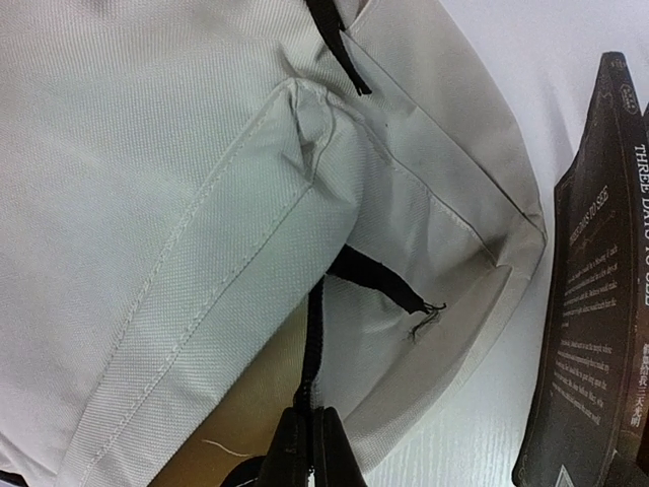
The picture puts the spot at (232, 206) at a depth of 13.1cm.
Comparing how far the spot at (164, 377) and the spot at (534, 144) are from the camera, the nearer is the spot at (164, 377).
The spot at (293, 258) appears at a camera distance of 12.4cm.
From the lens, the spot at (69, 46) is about 12.4cm away.
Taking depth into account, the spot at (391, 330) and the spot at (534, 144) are 18.5cm apart.
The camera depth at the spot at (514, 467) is 18.2cm.
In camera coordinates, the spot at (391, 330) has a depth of 18.7cm.
